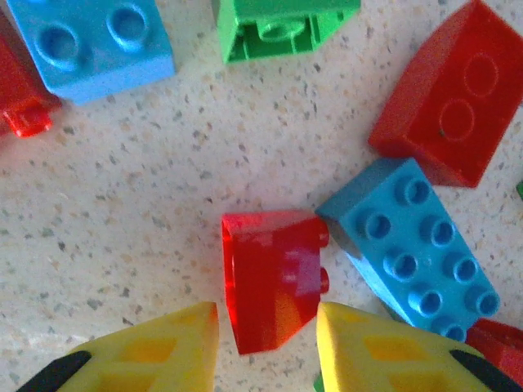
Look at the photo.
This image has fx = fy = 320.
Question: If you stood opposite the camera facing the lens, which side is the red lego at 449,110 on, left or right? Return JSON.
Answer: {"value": "left"}

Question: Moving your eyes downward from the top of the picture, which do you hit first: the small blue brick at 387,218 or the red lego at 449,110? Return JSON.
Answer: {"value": "the red lego"}

